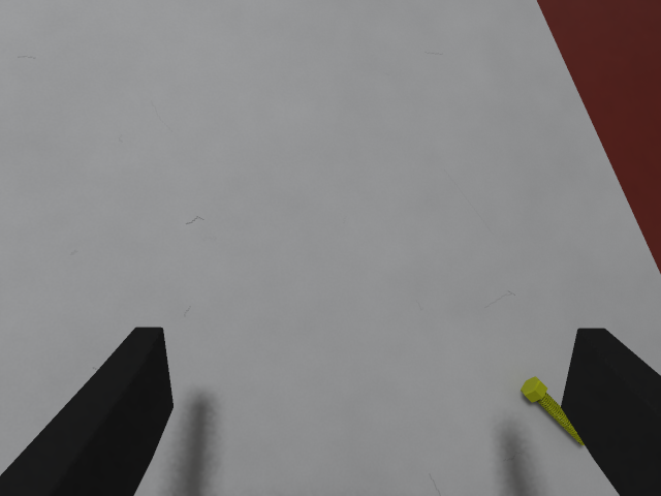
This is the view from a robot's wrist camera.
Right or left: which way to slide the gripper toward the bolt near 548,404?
The answer is right.
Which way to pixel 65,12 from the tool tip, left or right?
I'm going with left.
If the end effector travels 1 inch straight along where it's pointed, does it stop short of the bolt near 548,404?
yes
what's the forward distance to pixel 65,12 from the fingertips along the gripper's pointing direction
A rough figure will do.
0.09 meters in the pointing direction.
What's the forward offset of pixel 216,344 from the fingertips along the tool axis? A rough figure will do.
Close to 0.04 meters.
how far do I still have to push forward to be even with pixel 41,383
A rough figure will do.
I'd say 0.02 meters.
